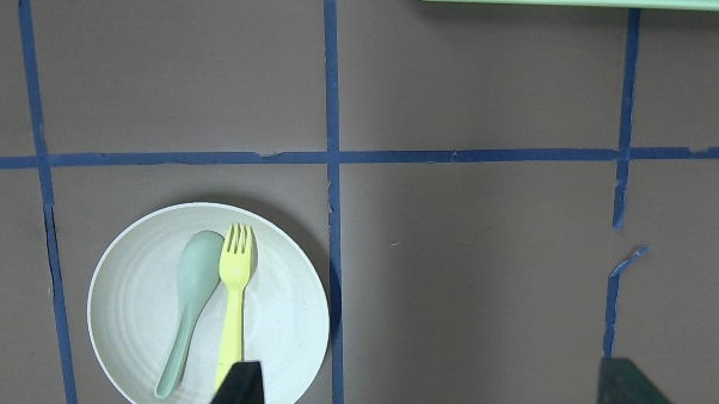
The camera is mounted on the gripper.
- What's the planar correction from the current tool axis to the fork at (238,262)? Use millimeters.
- 143 mm left; 42 mm down
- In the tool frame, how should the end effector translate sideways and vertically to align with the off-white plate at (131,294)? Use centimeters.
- 23.8 cm left; 7.3 cm down
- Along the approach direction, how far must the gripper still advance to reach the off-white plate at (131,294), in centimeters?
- About 30.3 cm
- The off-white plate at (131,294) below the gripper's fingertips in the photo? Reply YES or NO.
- NO
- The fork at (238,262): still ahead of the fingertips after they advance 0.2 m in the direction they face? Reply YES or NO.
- YES
